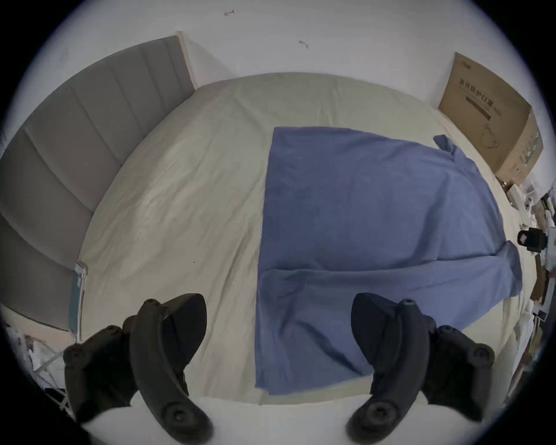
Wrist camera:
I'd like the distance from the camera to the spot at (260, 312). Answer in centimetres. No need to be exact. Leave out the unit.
15
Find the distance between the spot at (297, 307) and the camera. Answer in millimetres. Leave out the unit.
147
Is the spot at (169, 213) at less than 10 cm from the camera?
No.
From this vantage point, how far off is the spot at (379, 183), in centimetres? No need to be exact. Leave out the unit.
21
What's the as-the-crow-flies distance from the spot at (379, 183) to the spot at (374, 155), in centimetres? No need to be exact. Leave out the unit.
7
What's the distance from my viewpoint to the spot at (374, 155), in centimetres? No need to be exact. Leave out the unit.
25
